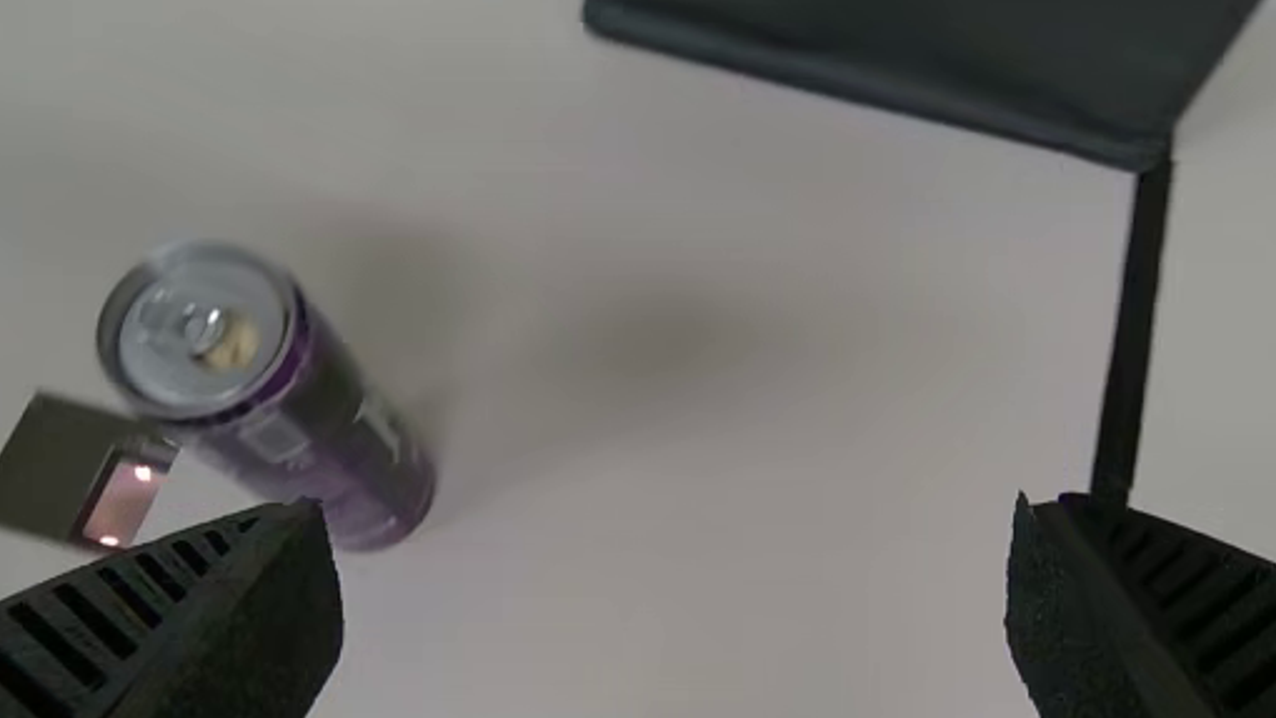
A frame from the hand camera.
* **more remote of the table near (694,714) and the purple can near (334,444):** table
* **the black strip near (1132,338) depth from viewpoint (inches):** 17.8
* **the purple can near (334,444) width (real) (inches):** 2.2
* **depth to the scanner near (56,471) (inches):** 16.0
